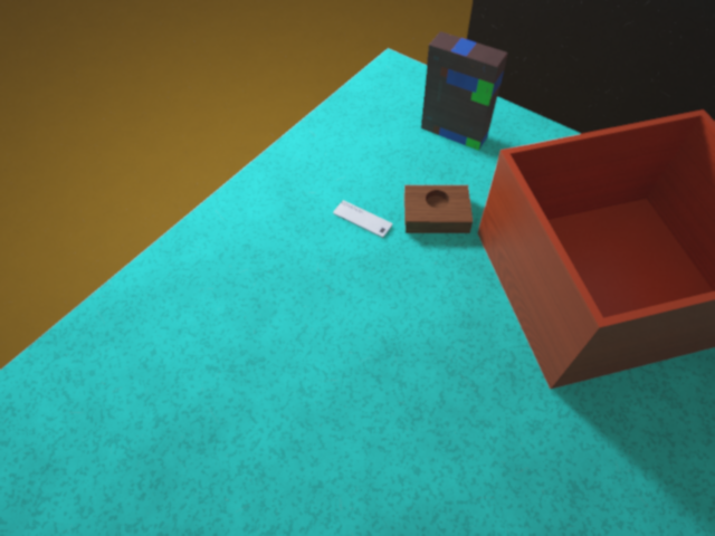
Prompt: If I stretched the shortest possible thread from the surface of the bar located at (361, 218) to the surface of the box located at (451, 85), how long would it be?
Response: 6 inches.

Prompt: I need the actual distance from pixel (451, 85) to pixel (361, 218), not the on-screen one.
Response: 7 inches.

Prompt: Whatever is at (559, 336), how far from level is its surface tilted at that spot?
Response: 90°.

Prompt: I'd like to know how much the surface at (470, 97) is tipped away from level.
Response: 90°.

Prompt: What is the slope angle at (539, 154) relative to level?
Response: 90°.

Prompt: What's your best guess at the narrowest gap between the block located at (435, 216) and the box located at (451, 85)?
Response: 3 inches.

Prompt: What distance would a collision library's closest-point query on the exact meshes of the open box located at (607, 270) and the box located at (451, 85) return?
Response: 5 inches.

